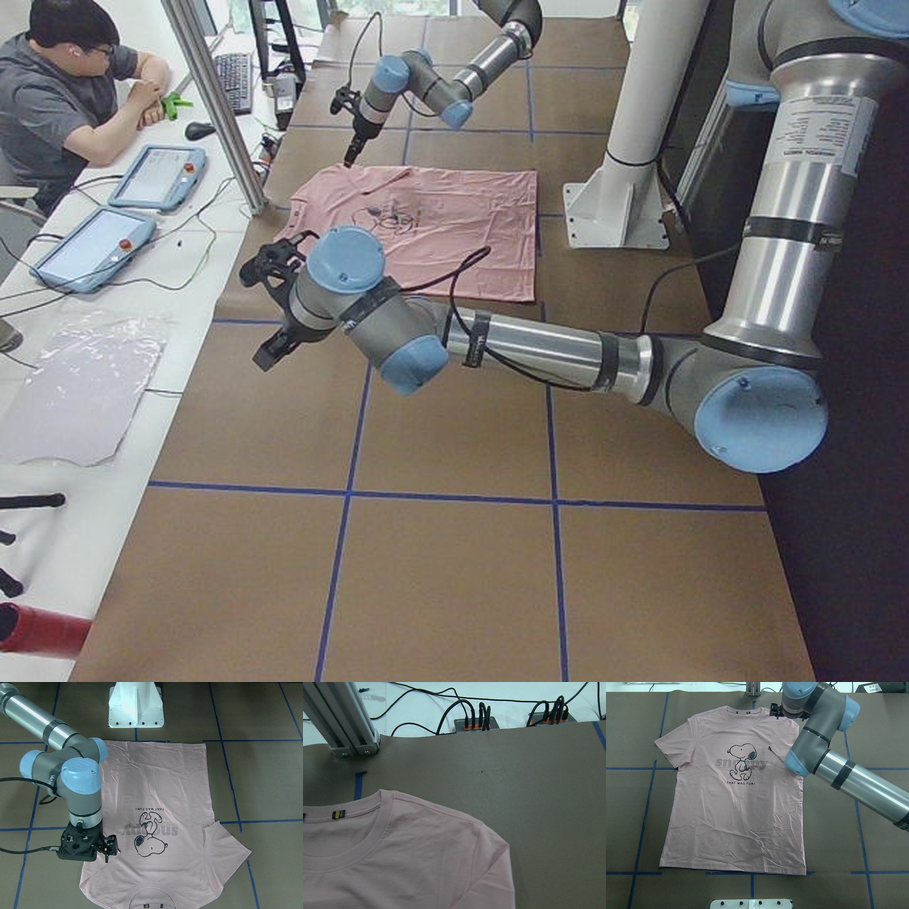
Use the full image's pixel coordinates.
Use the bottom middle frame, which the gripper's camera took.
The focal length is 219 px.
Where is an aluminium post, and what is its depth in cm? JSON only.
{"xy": [341, 724], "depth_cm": 28.6}
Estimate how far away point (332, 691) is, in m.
0.247
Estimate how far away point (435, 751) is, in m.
0.353
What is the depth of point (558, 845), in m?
0.294
